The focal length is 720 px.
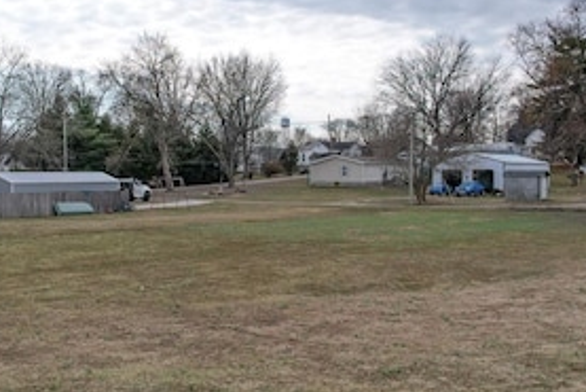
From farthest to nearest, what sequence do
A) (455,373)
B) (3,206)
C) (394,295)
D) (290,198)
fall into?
(290,198)
(3,206)
(394,295)
(455,373)

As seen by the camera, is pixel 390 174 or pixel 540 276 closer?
pixel 540 276

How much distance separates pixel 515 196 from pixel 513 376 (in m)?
49.1

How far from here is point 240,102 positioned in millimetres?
71261

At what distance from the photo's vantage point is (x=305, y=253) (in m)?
18.9

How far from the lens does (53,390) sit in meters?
6.53

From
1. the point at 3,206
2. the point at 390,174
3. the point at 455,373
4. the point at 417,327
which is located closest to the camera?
the point at 455,373

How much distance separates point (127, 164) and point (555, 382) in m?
65.6

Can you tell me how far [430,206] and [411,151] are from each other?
34.3 feet

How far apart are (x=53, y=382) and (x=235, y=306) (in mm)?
4642

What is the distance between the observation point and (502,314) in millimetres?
10606

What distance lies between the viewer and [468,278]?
46.9 feet

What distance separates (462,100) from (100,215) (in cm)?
3472

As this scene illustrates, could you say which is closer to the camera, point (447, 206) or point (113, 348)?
point (113, 348)

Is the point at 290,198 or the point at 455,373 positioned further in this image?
the point at 290,198

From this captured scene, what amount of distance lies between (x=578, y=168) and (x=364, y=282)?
6316 cm

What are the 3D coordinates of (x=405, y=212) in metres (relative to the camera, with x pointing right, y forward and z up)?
(5.74, 37.95, -0.84)

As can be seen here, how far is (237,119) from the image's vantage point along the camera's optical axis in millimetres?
71678

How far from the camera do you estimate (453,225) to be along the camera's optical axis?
28.2 metres

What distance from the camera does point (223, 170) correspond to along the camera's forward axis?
73.5 meters

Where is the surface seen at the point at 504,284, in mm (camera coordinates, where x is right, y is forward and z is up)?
(3821, 13506, -1604)

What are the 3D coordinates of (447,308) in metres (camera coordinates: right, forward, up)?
(2.30, 11.10, -1.68)

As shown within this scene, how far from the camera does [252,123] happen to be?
243ft
